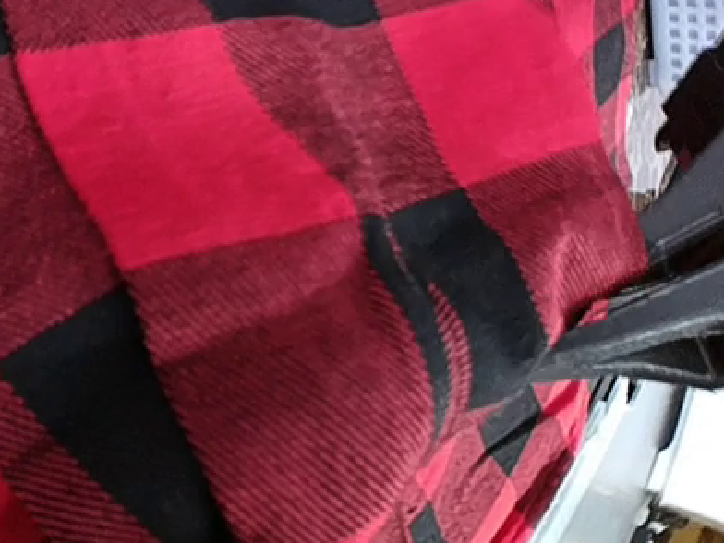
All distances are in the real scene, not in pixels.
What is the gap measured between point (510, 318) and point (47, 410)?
0.219 ft

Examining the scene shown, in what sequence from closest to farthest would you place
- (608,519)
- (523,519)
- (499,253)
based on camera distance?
(499,253), (523,519), (608,519)

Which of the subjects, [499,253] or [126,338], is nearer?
[126,338]

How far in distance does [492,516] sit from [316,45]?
0.21 m

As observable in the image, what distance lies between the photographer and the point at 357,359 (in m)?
0.08

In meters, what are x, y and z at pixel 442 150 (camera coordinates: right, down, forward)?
(0.014, -0.021, 0.108)

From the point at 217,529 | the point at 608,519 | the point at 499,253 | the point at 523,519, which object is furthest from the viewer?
the point at 608,519

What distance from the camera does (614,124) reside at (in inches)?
12.35

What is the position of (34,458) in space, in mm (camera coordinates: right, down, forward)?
(-37, 22, 64)

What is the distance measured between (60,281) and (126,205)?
13 millimetres

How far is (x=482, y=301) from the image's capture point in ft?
0.31

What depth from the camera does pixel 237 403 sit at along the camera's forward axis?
7.1 cm

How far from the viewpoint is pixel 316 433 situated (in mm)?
71

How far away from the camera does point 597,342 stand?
0.11 metres

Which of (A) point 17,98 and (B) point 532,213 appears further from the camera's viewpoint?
(B) point 532,213

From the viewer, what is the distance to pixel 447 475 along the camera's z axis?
0.22 metres

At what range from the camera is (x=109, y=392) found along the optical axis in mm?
69

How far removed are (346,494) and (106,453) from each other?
0.092ft

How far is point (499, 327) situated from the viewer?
0.311 feet

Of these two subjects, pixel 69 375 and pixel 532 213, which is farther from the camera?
pixel 532 213

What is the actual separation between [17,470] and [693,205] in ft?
0.39

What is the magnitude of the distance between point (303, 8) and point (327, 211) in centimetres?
4.0

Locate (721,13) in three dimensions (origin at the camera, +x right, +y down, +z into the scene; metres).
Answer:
(0.238, -0.161, 0.345)
